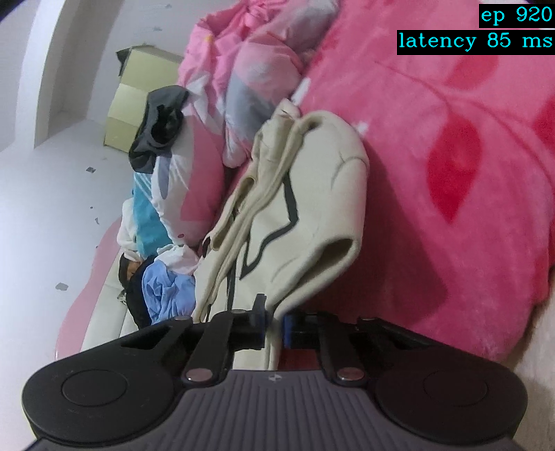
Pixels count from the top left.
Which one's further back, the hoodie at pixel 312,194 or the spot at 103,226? spot at 103,226
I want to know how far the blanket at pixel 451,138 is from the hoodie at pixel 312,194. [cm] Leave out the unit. 14.3
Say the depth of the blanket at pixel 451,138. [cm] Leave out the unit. 10.8
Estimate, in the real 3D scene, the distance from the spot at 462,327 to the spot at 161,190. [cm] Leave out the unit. 69.6
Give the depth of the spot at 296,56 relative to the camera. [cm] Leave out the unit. 46.7
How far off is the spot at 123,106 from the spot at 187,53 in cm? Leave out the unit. 171.7
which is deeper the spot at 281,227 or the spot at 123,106 spot at 123,106
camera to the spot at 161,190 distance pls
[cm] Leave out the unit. 63.9
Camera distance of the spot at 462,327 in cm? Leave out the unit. 8.4
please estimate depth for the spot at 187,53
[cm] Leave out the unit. 68.8
